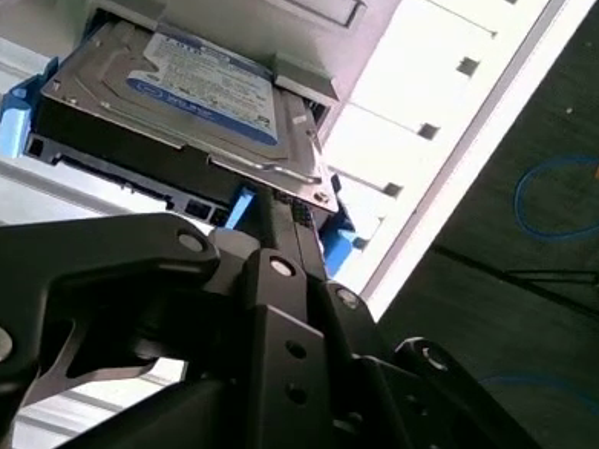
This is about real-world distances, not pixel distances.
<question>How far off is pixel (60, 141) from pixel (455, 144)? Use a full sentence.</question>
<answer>Pixel (455, 144) and pixel (60, 141) are 9.7 in apart.</answer>
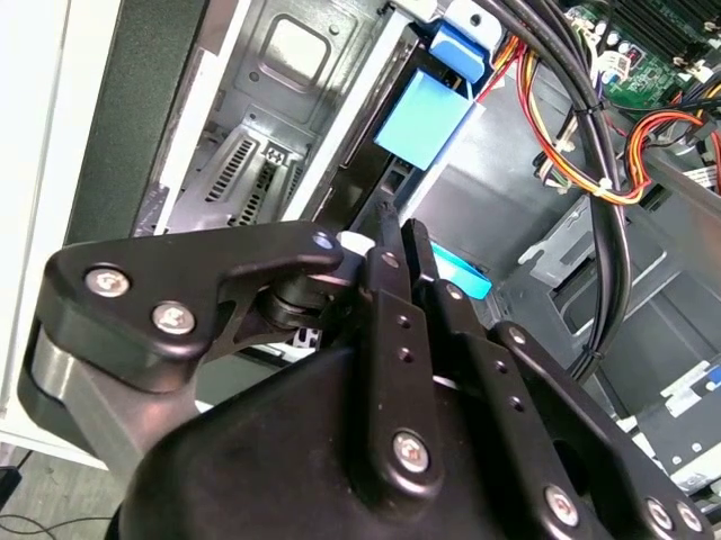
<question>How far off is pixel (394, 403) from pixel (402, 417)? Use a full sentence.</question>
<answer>Pixel (402, 417) and pixel (394, 403) are 0.1 in apart.</answer>
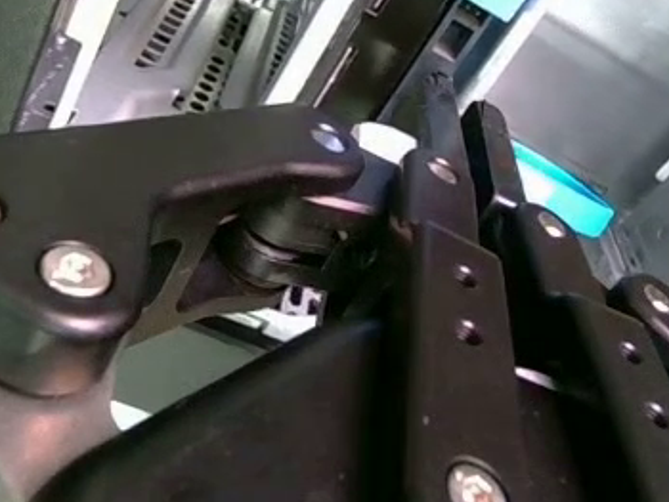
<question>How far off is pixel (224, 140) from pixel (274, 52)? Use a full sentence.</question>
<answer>Pixel (274, 52) and pixel (224, 140) are 6.1 in apart.</answer>
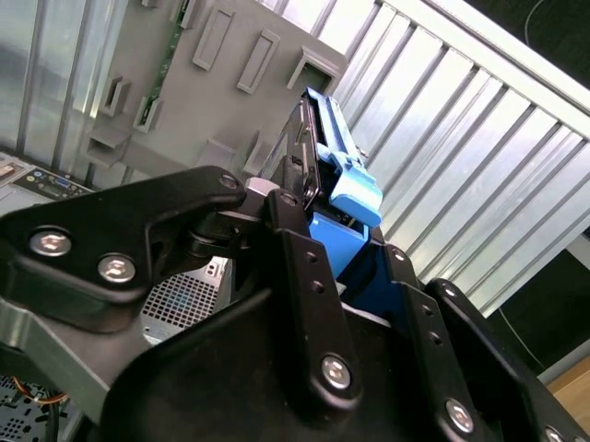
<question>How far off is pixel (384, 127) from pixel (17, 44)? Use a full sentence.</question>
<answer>Pixel (17, 44) and pixel (384, 127) are 15.1 in apart.</answer>
